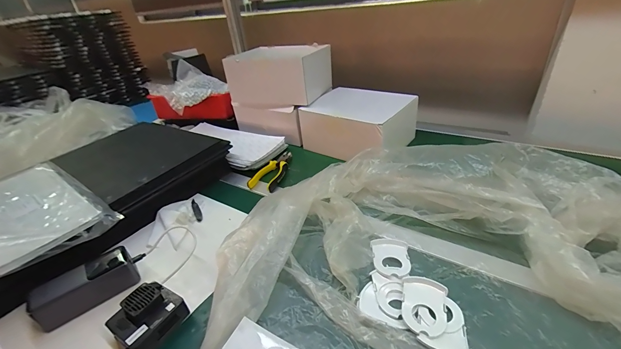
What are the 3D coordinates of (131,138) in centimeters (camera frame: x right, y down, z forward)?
(-49.1, -10.0, 80.2)

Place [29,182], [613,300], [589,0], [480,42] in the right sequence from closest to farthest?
[613,300]
[29,182]
[589,0]
[480,42]

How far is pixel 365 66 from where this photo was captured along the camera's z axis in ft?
6.086

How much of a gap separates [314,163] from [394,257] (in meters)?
0.387

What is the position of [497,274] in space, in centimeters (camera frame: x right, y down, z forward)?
(26.6, 14.3, 41.6)

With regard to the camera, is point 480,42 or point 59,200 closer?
point 59,200

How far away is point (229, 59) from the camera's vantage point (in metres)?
0.778

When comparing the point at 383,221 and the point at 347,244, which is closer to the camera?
the point at 347,244

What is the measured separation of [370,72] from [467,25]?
588 mm

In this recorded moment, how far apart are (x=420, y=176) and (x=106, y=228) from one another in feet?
1.762

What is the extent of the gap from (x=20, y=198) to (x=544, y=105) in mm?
1378

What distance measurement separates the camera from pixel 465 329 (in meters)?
0.358

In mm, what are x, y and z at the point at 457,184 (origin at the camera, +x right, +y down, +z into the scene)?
(236, 15, 467)

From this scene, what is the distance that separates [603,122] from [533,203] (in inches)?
30.12

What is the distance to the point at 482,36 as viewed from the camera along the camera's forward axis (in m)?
1.383

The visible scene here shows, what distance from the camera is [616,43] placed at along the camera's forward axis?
0.789 metres

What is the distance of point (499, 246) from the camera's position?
46.0 cm

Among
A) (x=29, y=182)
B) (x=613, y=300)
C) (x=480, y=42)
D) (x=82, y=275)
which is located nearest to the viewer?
(x=613, y=300)

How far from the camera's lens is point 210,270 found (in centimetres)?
50.9

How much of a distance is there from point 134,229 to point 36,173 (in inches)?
11.49

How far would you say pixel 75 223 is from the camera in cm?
47.5

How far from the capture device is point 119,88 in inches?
51.74

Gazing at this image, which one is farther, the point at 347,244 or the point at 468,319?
the point at 347,244
